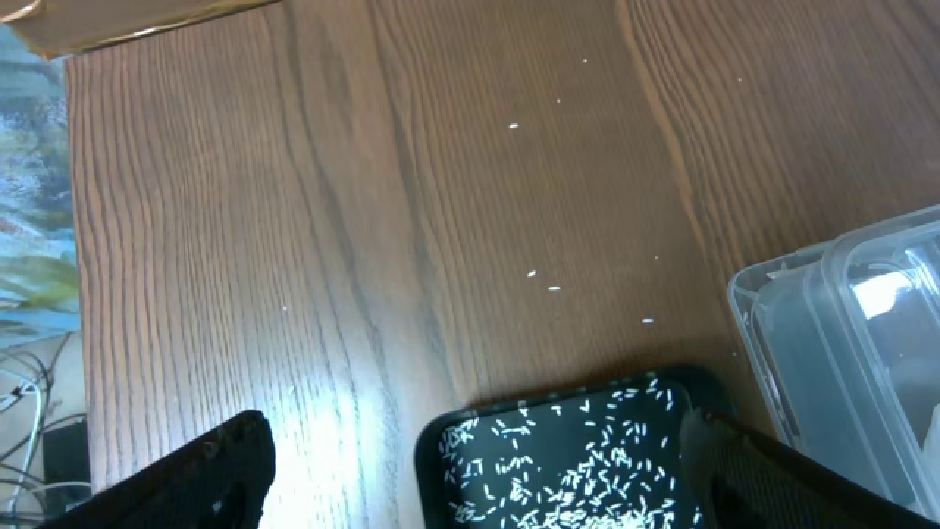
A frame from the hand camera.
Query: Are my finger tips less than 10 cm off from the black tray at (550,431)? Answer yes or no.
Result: No.
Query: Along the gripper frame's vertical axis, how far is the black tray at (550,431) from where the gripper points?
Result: Down by 16.3 cm.
